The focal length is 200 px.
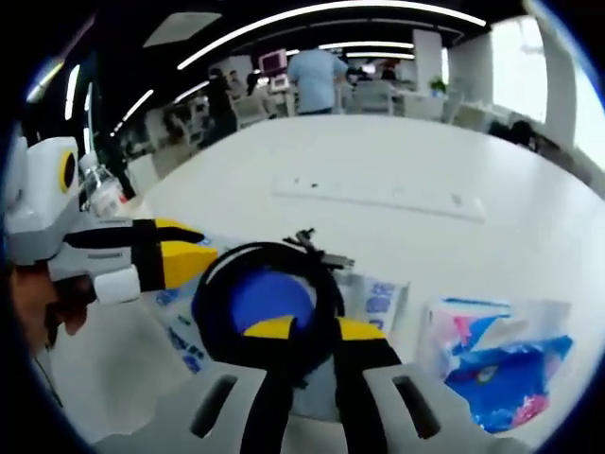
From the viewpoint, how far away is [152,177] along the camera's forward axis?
136.0cm

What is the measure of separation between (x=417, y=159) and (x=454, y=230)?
0.19 m

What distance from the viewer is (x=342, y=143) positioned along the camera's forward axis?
408mm

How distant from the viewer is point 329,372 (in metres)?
0.10

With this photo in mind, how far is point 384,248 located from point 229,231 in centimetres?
17.4

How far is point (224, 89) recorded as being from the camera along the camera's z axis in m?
2.30

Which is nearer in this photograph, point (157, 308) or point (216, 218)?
point (157, 308)

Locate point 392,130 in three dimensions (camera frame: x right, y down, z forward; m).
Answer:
(0.222, -0.275, 0.468)

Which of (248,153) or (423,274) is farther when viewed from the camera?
(248,153)

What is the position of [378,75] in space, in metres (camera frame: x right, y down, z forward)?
(1.644, -3.824, 3.640)

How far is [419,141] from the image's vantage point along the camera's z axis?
39.1 centimetres

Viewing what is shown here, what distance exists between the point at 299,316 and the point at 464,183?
30.6 centimetres

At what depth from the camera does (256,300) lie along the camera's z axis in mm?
135

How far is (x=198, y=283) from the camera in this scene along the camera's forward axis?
0.16 meters

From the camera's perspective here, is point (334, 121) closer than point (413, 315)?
No

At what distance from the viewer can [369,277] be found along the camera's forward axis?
0.14 metres

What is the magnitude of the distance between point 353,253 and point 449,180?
0.706ft

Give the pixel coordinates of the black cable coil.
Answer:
(267,295)
